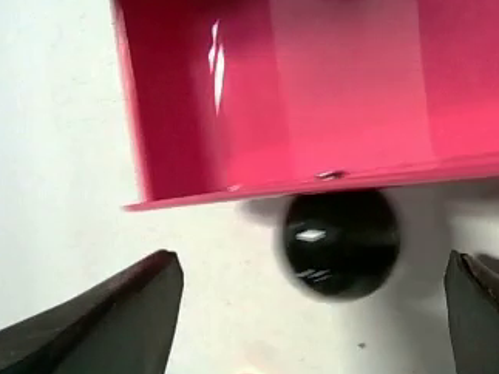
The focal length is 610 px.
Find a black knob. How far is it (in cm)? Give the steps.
Location: (340, 234)
Opposite edges: (283, 244), (399, 244)
Size in pixels = 399 − 283 = 116 px
Actual size ≈ 2.8 cm
Depth = focal length × actual size / size in pixels = 610 × 2.8 / 116 = 14.7 cm
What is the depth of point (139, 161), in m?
0.20
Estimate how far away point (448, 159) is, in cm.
14.8
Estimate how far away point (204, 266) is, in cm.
26.3
